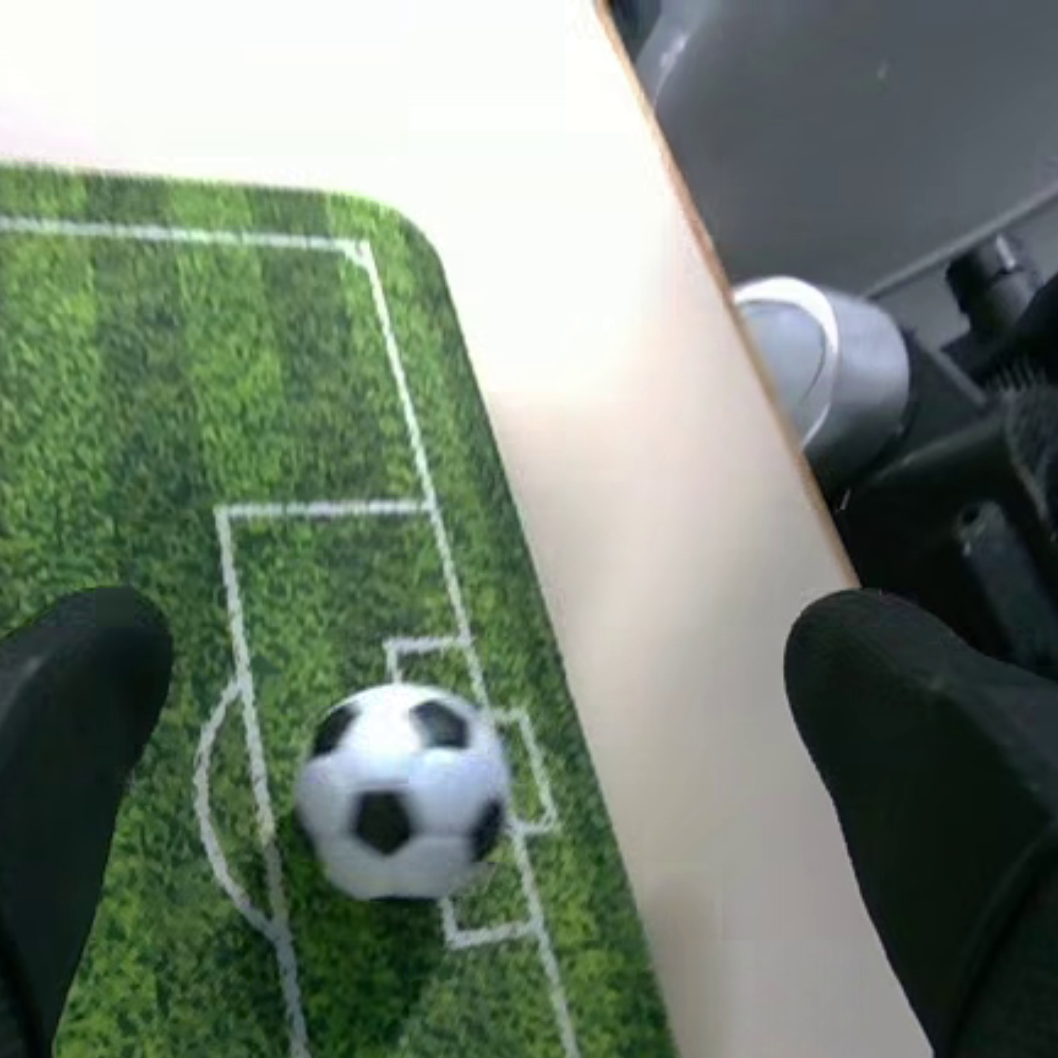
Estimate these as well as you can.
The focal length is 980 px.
Where along the depth axis is the soccer ball at (405, 782), counting from the camera, in cm? Round it. Return JSON.
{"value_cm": 10}

What's the soccer ball at (405, 782)'s width, in cm? Round it. Return JSON.
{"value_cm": 2}

